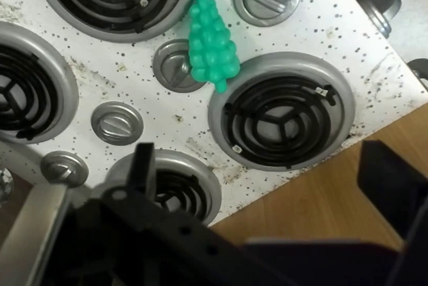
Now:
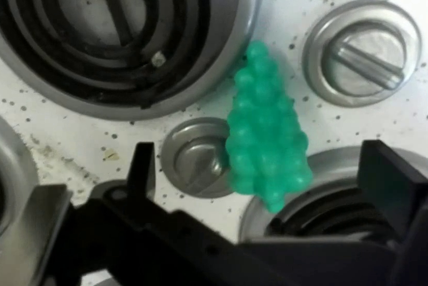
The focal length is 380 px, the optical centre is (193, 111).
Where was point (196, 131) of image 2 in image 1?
[172, 48]
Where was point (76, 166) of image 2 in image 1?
[100, 76]
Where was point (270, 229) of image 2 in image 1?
[225, 109]
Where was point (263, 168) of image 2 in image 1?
[207, 62]
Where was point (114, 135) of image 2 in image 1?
[122, 54]
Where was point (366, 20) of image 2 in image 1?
out of view
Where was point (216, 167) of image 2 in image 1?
[185, 68]
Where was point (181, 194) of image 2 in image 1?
[168, 92]
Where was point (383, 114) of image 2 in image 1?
[287, 30]
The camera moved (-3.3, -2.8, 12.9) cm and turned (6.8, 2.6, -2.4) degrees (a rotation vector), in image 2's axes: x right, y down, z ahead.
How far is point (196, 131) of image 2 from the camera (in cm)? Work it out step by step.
Match in image 1: (172, 48)
Lens distortion: small
Corrected for the turn = (172, 48) rotated by (-6.8, -2.6, 2.4) degrees = (157, 92)
Parallax in x = 157 - 196 = -39 px
Pixels from centre = 157 - 193 = -36 px
Depth = (focal length · move right - pixels from centre · move ahead) / parallax = (380 · (-3.3) - (-36) · 12.9) / (-39) = (-1254 - (-464.4)) / (-39) = -789.6 / (-39) = 20.2 cm
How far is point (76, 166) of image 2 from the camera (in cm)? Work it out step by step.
Match in image 1: (100, 76)
Lens distortion: small
Corrected for the turn = (100, 76) rotated by (-6.8, -2.6, 2.4) degrees = (83, 117)
Parallax in y = 117 - 166 = -49 px
Pixels from centre = 117 - 111 = 6 px
Depth = (focal length · move down - pixels from centre · move ahead) / parallax = (380 · (-2.8) - 6 · 12.9) / (-49) = (-1064 - 77.4) / (-49) = -1141.4 / (-49) = 23.3 cm
